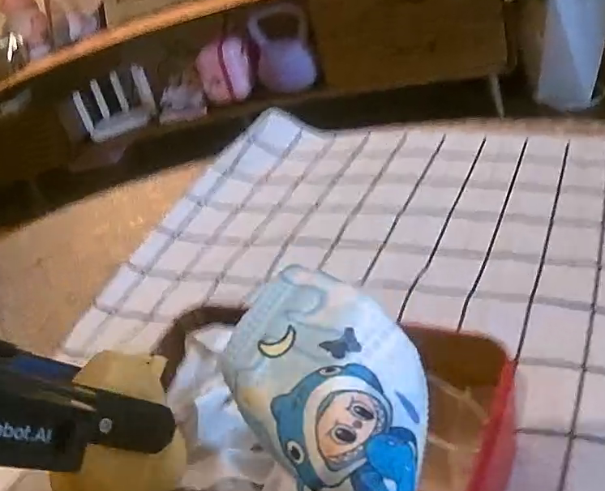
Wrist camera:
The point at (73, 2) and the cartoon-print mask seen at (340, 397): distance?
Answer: 2106mm.
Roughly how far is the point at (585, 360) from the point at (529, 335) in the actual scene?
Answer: 38mm.
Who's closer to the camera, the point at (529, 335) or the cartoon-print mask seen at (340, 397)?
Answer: The cartoon-print mask seen at (340, 397).
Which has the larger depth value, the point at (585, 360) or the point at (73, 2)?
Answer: The point at (73, 2).
